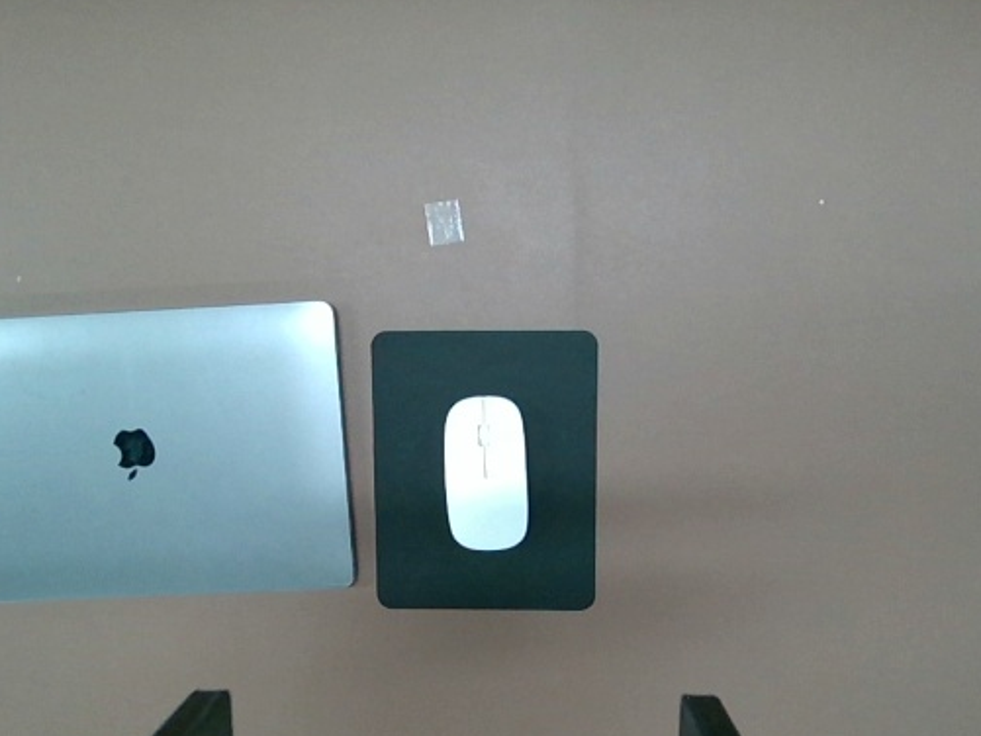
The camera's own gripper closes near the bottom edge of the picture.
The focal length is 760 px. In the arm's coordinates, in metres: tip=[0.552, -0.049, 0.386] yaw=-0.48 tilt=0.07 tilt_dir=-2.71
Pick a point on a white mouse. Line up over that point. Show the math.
White mouse: at (484, 431)
Going straight down, the gripper lands at: (513, 439)
Error right in the picture ≈ -0.020 m
Error up in the picture ≈ 0.006 m
Picture right, in the arm's axes = (cos(yaw), sin(yaw)) = (cos(-0.48), sin(-0.48)) = (0.887, -0.462)
Picture up, in the arm's axes = (-sin(yaw), cos(yaw)) = (0.462, 0.887)
Move = error right × picture right + error up × picture up = -0.020 × (0.887, -0.462) + 0.006 × (0.462, 0.887) = (-0.015, 0.015) m
New position = tip + move = (0.552, -0.049) + (-0.015, 0.015) = (0.537, -0.034) m
Length of the move = √((-0.015)² + 0.015²) = 0.021 m
Lined up already (within 0.02 m)? 0.021 ≥ 0.02, so no
